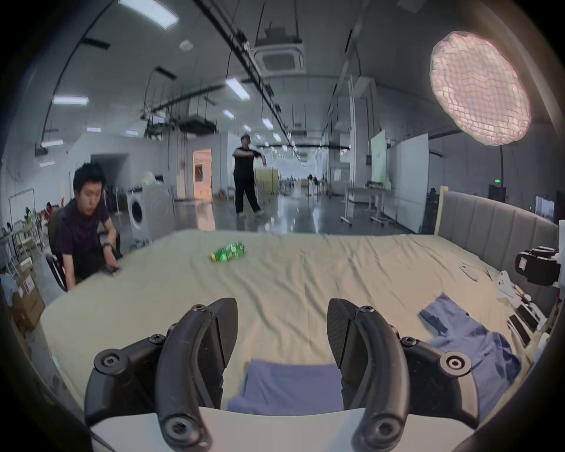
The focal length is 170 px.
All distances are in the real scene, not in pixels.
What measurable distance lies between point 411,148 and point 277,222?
3103 mm

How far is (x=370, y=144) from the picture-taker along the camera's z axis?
16.289 ft

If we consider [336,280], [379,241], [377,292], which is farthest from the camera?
[379,241]

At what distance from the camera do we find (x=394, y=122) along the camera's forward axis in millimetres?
5075

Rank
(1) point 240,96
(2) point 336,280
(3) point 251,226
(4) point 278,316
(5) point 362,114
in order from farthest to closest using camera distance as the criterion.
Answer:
(5) point 362,114, (1) point 240,96, (3) point 251,226, (2) point 336,280, (4) point 278,316

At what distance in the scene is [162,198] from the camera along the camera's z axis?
207.6cm

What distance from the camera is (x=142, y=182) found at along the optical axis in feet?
6.39

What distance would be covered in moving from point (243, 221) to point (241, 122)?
5626 mm

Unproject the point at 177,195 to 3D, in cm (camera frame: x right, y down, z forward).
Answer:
(-455.6, -134.5, 624.4)

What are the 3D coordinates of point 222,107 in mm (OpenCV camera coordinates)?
(-2639, -5215, 5831)

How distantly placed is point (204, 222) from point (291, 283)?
343.4cm

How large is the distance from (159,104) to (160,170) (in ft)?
9.44

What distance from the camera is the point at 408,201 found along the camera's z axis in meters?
2.65

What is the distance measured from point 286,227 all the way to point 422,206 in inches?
96.99

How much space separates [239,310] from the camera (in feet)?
1.33

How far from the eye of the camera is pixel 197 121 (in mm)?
5043

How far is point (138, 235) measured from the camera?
1945 millimetres

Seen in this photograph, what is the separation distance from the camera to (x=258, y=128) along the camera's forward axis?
6895 mm

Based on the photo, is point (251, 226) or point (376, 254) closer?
point (376, 254)

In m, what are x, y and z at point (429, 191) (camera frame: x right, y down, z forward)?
(2.372, -0.577, 1.996)

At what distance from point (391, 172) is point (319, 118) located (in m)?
4.96

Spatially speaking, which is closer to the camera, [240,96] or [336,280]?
[336,280]

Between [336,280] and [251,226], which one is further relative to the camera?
[251,226]
